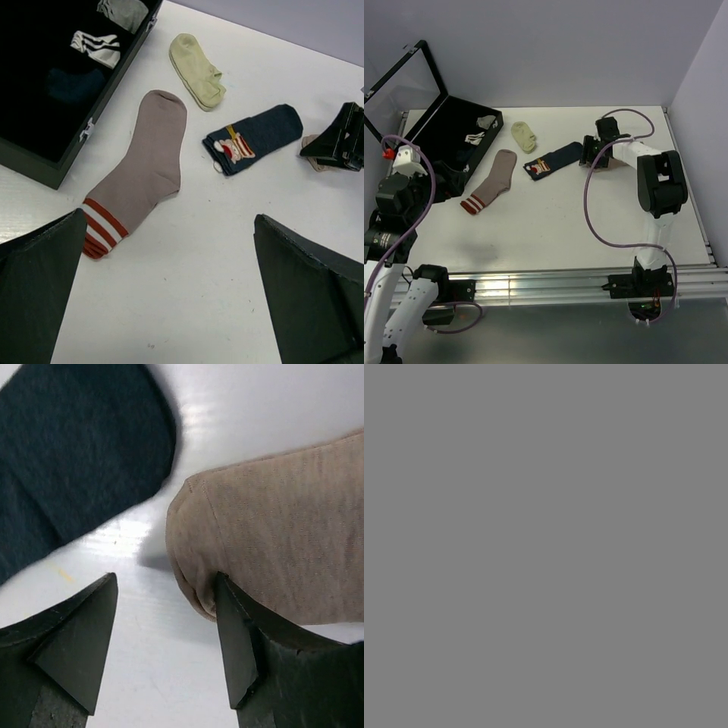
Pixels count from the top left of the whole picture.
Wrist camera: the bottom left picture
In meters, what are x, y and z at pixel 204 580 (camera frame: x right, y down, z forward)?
(0.010, 0.016, 0.141)

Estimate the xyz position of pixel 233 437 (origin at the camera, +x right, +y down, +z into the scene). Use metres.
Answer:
(0.021, -0.044, 0.122)

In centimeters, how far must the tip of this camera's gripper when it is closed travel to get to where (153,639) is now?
5.0

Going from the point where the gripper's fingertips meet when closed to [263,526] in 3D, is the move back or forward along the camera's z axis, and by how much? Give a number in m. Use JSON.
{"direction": "back", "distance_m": 0.023}

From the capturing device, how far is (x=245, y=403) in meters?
0.116

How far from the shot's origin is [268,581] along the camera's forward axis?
13.6cm

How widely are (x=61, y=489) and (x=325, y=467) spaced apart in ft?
0.392

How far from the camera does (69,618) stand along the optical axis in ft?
0.290

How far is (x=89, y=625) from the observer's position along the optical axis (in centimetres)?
10.2

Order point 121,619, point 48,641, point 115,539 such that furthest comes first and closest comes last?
point 121,619 > point 115,539 > point 48,641

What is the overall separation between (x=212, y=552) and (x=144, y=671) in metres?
0.104

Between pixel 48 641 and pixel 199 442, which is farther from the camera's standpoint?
pixel 199 442

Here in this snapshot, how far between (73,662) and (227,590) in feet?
0.204

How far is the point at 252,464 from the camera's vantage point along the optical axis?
0.120 metres

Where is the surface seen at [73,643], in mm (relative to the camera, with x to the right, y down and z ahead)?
(-32, 29, 87)

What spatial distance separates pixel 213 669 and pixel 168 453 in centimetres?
12.4

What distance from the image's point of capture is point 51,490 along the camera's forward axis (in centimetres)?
14.9

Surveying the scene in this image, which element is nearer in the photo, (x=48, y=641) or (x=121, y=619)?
(x=48, y=641)

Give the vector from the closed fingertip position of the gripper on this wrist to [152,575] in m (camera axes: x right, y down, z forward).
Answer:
(-0.007, -0.002, 0.012)

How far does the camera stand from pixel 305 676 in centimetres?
4.9

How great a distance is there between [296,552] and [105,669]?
151mm

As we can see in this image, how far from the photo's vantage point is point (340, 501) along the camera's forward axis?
0.115 meters

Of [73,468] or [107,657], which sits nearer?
[73,468]

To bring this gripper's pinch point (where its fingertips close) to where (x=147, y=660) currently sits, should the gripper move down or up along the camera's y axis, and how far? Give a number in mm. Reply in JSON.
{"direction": "down", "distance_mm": 54}

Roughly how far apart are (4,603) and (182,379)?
18.8 cm

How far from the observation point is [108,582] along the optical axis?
13.1 cm

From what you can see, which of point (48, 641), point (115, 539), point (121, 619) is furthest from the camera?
point (121, 619)
